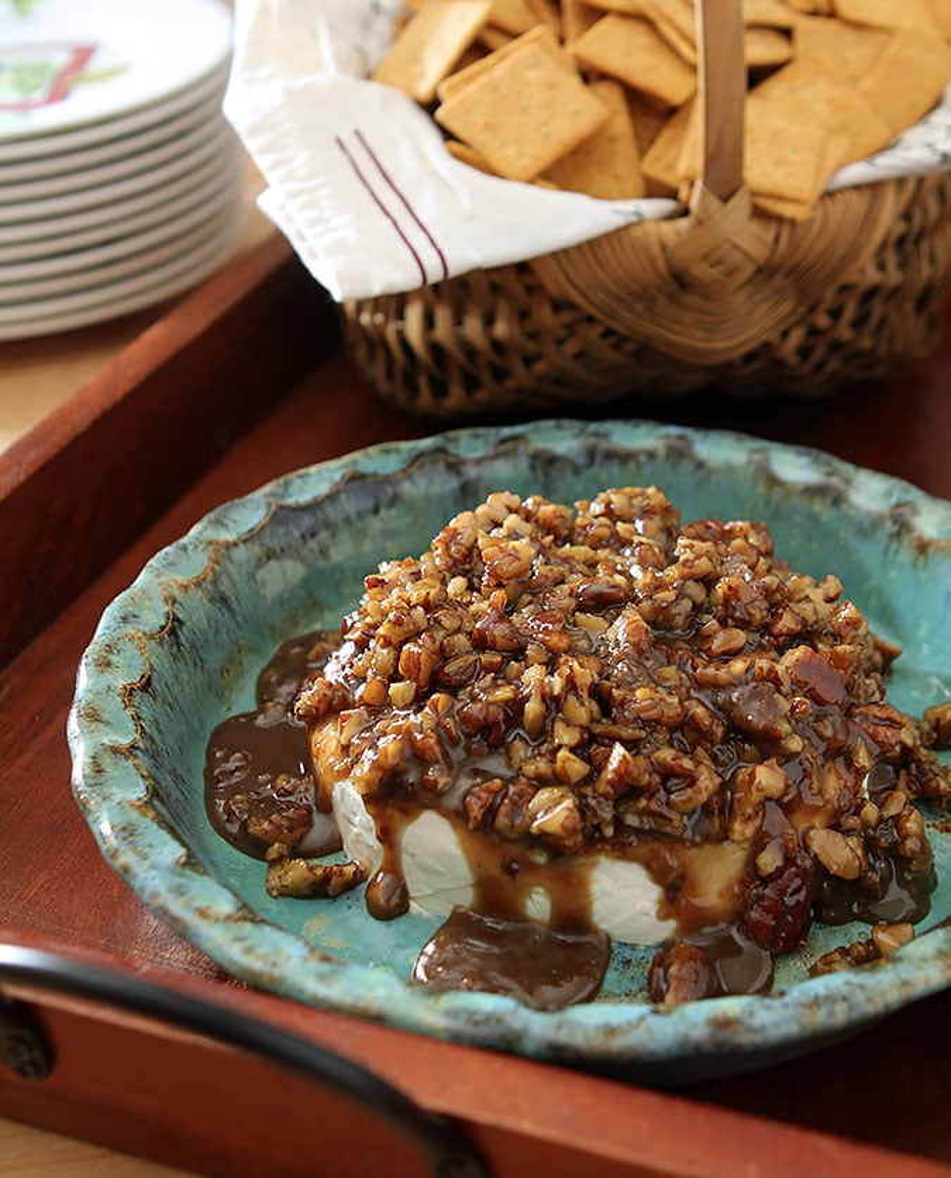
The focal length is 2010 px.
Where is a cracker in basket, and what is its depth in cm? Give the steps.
Position in the image: (523, 113)
Edges: (440, 124), (600, 102)
Span in the image = sqrt((600 - 440)**2 + (124 - 102)**2) = 162 px
Physical span ~ 5.2 cm
Depth = focal length * physical span / span in the image = 2010 * 5.2 / 162 = 64.5 cm
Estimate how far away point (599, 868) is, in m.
0.492
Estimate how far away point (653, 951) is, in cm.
50.4
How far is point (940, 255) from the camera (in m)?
0.679
